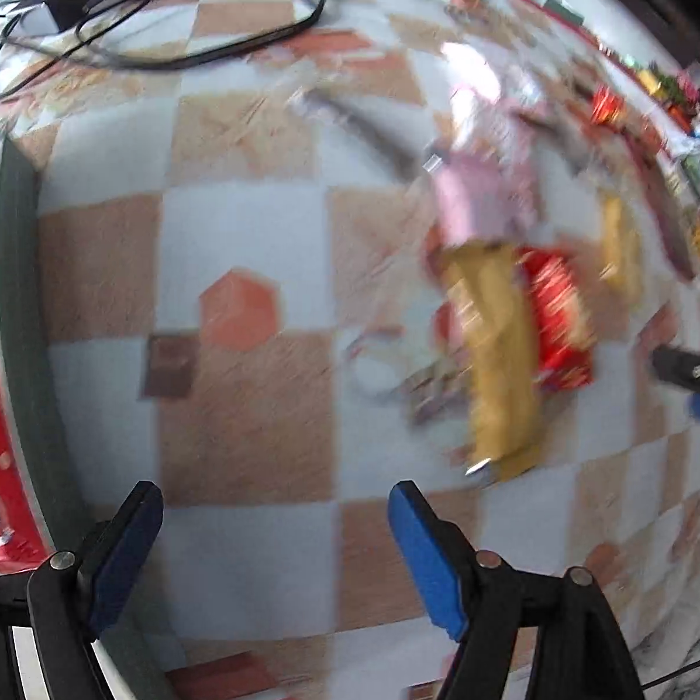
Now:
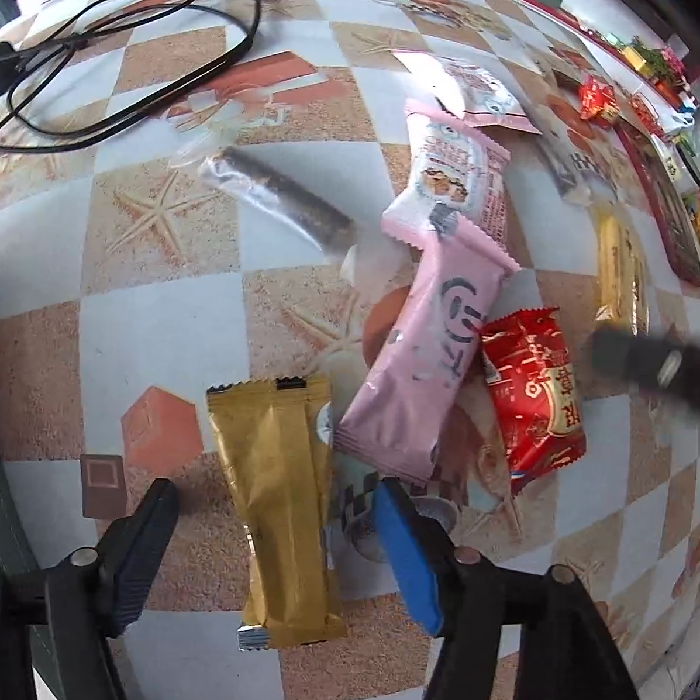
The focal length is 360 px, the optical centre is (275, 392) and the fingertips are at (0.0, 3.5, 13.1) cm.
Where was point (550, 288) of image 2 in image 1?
[564, 240]
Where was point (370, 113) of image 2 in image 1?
[421, 85]
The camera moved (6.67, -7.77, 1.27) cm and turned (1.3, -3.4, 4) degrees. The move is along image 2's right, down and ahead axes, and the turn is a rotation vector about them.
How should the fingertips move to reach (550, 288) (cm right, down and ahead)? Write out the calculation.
Same point in image 1: (564, 240)
Lens distortion: too large to triangulate
Depth by eye ≈ 12.7 cm
Right of the camera ≈ 12.8 cm
Down from the camera ≈ -4.9 cm
Offset = (right, down, depth) − fingertips = (12.8, -4.9, 12.7) − (0.0, 3.5, 13.1) = (12.8, -8.4, -0.4) cm
Between the fingers? no
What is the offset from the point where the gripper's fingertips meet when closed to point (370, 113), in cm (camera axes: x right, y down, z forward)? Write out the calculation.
Same point in image 1: (421, 85)
Lens distortion: too large to triangulate
Depth by eye ≈ 13.0 cm
Right of the camera ≈ 4.5 cm
Down from the camera ≈ -13.4 cm
Offset = (right, down, depth) − fingertips = (4.5, -13.4, 13.0) − (0.0, 3.5, 13.1) = (4.5, -16.9, -0.1) cm
Between the fingers? no
